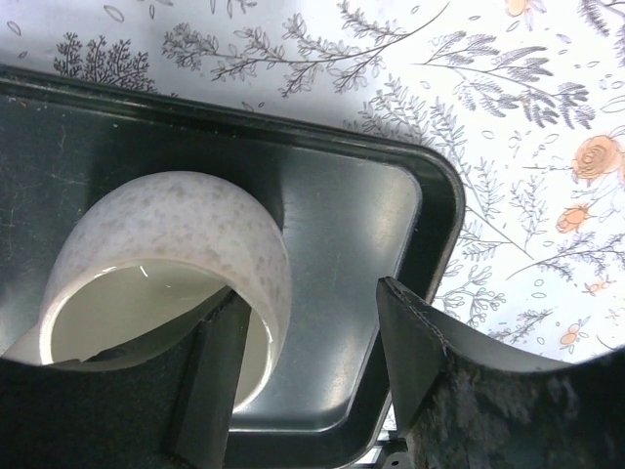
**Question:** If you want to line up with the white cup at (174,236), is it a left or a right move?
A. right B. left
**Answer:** B

